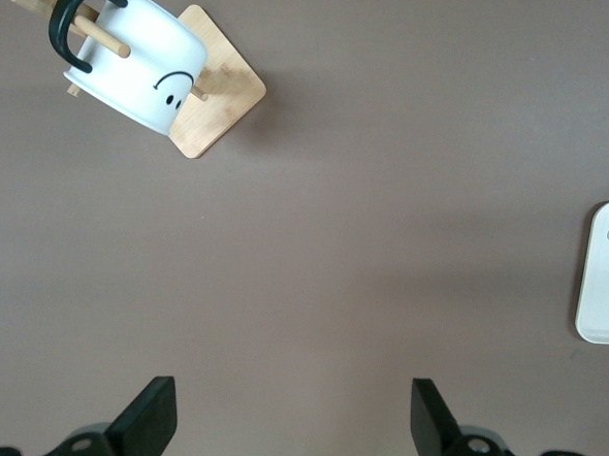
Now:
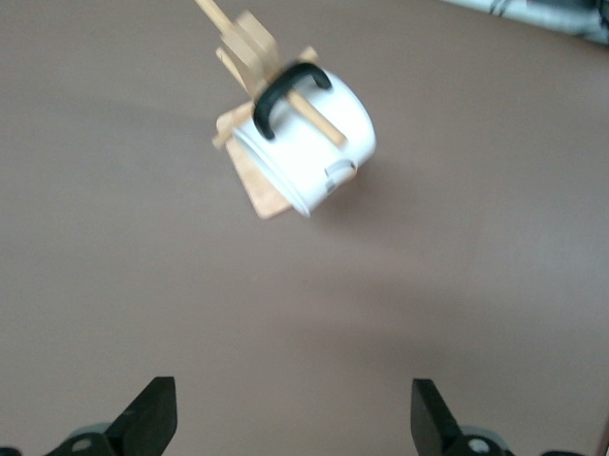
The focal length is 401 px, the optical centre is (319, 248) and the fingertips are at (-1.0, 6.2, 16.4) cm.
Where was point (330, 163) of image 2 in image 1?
[158, 79]
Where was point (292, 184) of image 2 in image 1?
[134, 113]
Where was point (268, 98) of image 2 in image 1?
[57, 31]
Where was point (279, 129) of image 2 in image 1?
[93, 60]
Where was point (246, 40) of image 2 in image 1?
out of view
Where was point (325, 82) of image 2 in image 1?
[119, 0]
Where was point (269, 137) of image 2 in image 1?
[88, 71]
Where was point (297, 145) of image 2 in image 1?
[114, 71]
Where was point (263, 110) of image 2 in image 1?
[59, 45]
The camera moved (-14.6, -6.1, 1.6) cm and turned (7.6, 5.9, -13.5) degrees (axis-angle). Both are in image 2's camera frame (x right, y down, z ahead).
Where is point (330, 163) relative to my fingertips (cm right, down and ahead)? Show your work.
In image 1: (158, 79)
Lens distortion: small
Without the rotation = (158, 79) rotated by (-7.6, -5.9, 13.5) degrees = (156, 96)
Disparity in x = 156 - 330 = -174 px
Pixels from centre = 156 - 319 = -163 px
Depth = (focal length · move right - pixels from centre · move ahead) / disparity = (401 · (-14.6) - (-163) · 1.6) / (-174) = (-5854.6 - (-260.8)) / (-174) = -5593.8 / (-174) = 32.1 cm
Right of the camera = (x - centre x) · depth / focal length = (330 - 319) · 32.1 / 401 = 0.9 cm
Down from the camera = (y - centre y) · depth / focal length = (163 - 248) · 32.1 / 401 = -6.8 cm
Offset = (right, down, depth) - fingertips = (0.9, -6.8, 32.1) - (-1.0, 6.2, 16.4) = (1.9, -13.0, 15.7) cm
Would the fingertips close on that exact spot? no
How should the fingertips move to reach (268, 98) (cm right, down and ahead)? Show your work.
In image 1: (57, 31)
Lens distortion: small
Without the rotation = (57, 31) rotated by (-7.6, -5.9, 13.5) degrees = (69, 25)
Disparity in x = 69 - 268 = -199 px
Pixels from centre = 69 - 319 = -250 px
Depth = (focal length · move right - pixels from centre · move ahead) / disparity = (401 · (-14.6) - (-250) · 1.6) / (-199) = (-5854.6 - (-400)) / (-199) = -5454.6 / (-199) = 27.4 cm
Right of the camera = (x - centre x) · depth / focal length = (268 - 319) · 27.4 / 401 = -3.5 cm
Down from the camera = (y - centre y) · depth / focal length = (98 - 248) · 27.4 / 401 = -10.2 cm
Offset = (right, down, depth) - fingertips = (-3.5, -10.2, 27.4) - (-1.0, 6.2, 16.4) = (-2.5, -16.4, 11.0) cm
Would the fingertips close on that exact spot? no
